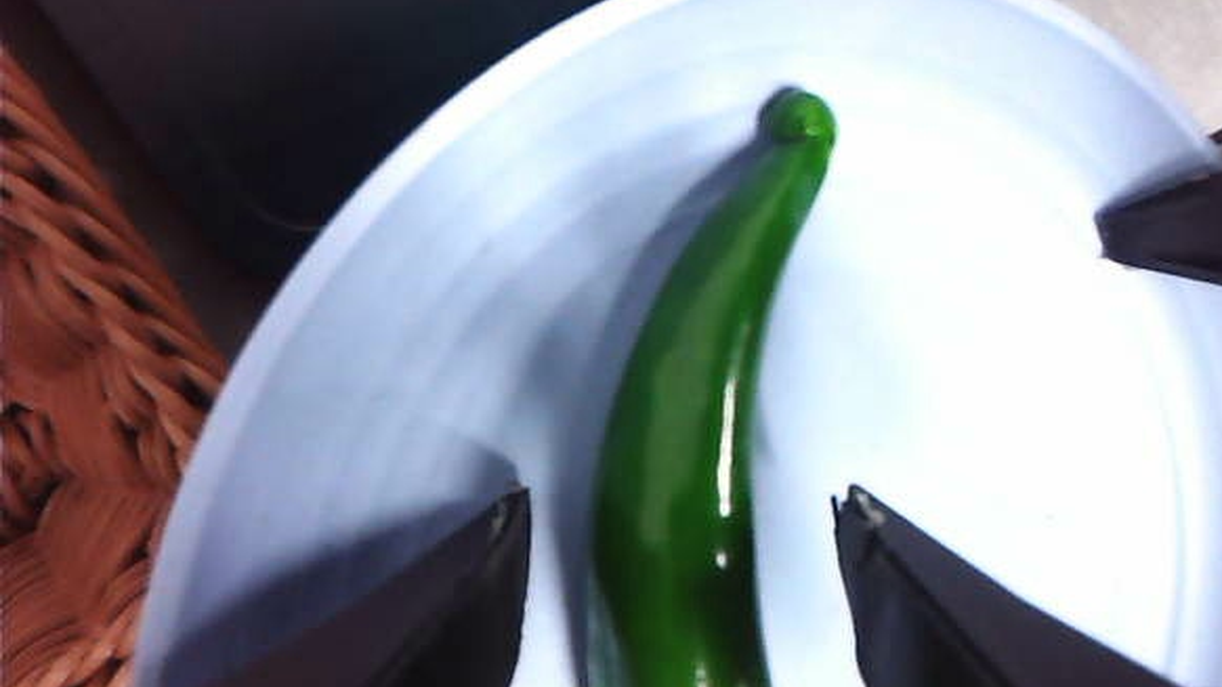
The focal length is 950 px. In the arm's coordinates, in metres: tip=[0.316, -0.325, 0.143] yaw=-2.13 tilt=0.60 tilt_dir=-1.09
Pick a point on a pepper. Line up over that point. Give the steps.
Pepper: pixel (693, 492)
Where the gripper would land: (695, 556)
Offset right in the image ≈ 0.001 m
Offset up in the image ≈ 0.009 m
Image right, in the arm's axes = (cos(yaw), sin(yaw)) = (cos(-2.13), sin(-2.13)) = (-0.531, -0.848)
Image up, in the arm's axes = (-sin(yaw), cos(yaw)) = (0.848, -0.531)
Move = offset right × image right + offset up × image up = 0.001 × (-0.531, -0.848) + 0.009 × (0.848, -0.531) = (0.007, -0.006) m
Goal = tip + move = (0.316, -0.325) + (0.007, -0.006) = (0.323, -0.331) m
Length of the move = √(0.007² + (-0.006)²) = 0.009 m
Lined up before the move (within 0.02 m)? 0.009 < 0.02, so yes
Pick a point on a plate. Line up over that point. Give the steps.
Plate: pixel (1006, 368)
Where the gripper would land: (695, 556)
Offset right in the image ≈ 0.076 m
Offset up in the image ≈ 0.030 m
Image right, in the arm's axes = (cos(yaw), sin(yaw)) = (cos(-2.13), sin(-2.13)) = (-0.531, -0.848)
Image up, in the arm's axes = (-sin(yaw), cos(yaw)) = (0.848, -0.531)
Move = offset right × image right + offset up × image up = 0.076 × (-0.531, -0.848) + 0.030 × (0.848, -0.531) = (-0.015, -0.080) m
Goal = tip + move = (0.316, -0.325) + (-0.015, -0.080) = (0.301, -0.405) m
Length of the move = √((-0.015)² + (-0.080)²) = 0.081 m
Lined up before the move (within 0.02 m)? 0.081 ≥ 0.02, so no
